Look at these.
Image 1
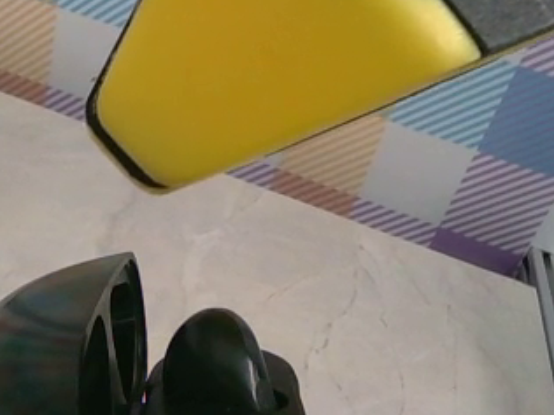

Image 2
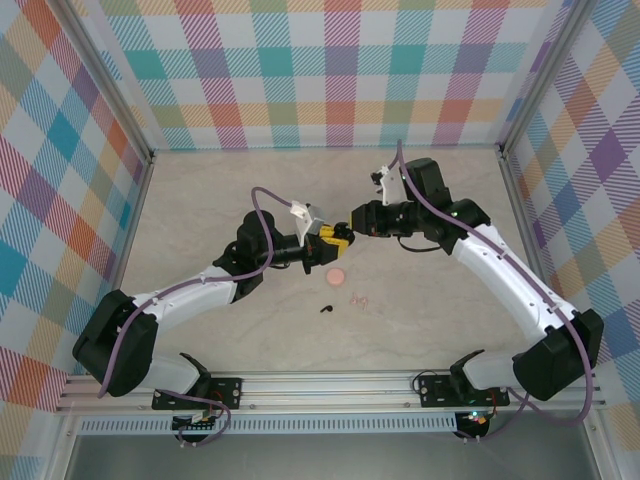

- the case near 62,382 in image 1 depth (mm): 59
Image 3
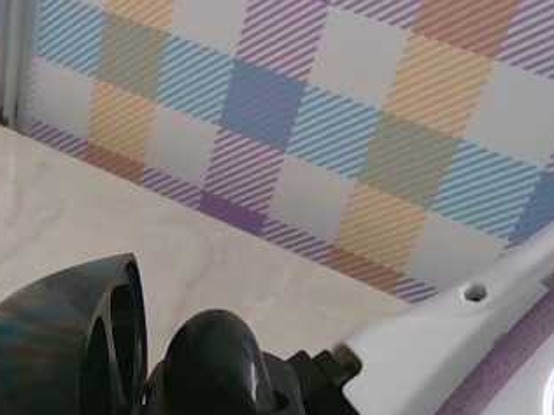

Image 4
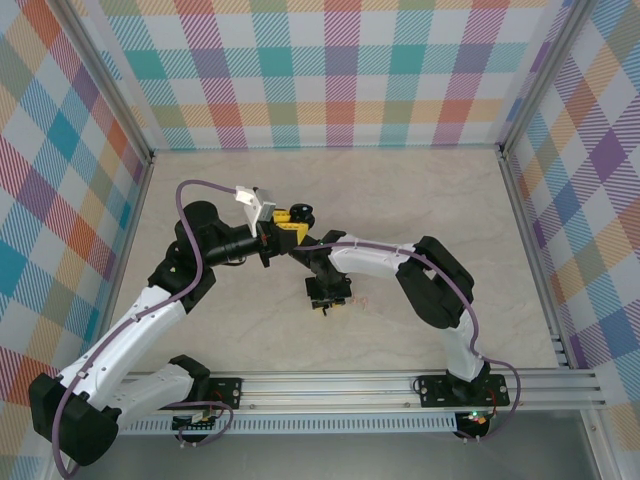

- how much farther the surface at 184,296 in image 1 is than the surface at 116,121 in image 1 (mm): 409
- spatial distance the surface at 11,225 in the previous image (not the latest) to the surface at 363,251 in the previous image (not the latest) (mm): 403
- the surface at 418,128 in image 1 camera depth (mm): 676
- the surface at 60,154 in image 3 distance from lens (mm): 822
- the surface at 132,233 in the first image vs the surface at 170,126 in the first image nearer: surface at 170,126 in the first image
